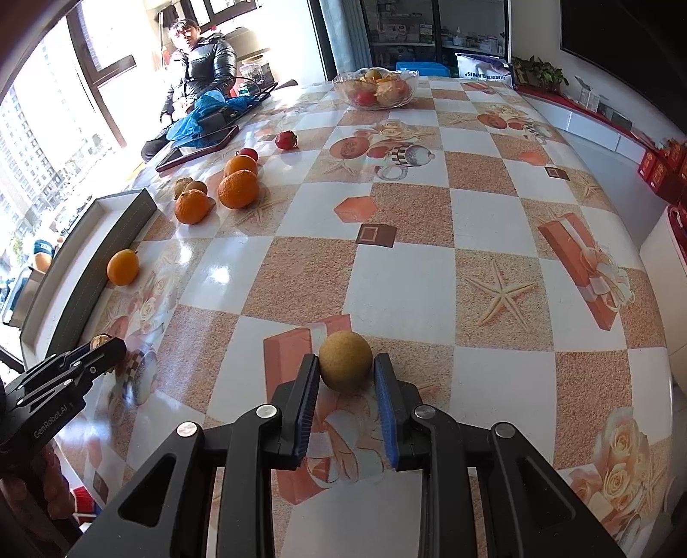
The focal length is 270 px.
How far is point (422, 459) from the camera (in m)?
0.062
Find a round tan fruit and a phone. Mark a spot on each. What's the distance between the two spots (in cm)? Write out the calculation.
Round tan fruit: pixel (344, 351), depth ~ 11.0 cm
Phone: pixel (182, 150), depth ~ 35.6 cm
Offset across the image ~ 40.5 cm
Depth offset = 35.6 - 11.0 = 24.6 cm
Total distance = sqrt(offset across the image**2 + depth offset**2) = sqrt(40.5**2 + 24.6**2) = 47.4 cm
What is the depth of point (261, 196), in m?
0.222
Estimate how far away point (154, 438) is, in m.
0.117
